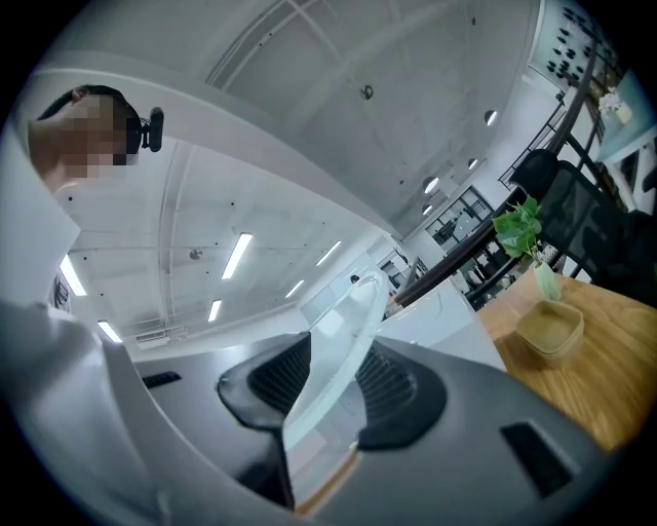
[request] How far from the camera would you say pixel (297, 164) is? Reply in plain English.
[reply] Measured from the camera, pixel (297, 164) is 3.5 feet away.
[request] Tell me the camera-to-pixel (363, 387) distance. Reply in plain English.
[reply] The z-distance from the camera to pixel (363, 387) is 0.3 feet.
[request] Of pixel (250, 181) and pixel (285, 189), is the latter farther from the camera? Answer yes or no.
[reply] yes
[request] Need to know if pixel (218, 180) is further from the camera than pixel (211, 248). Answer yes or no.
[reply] no
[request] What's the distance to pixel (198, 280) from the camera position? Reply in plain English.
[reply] Pixel (198, 280) is at a depth of 8.9 feet.
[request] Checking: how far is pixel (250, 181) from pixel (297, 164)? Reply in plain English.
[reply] The segment joining pixel (250, 181) and pixel (297, 164) has a length of 5.0 feet.
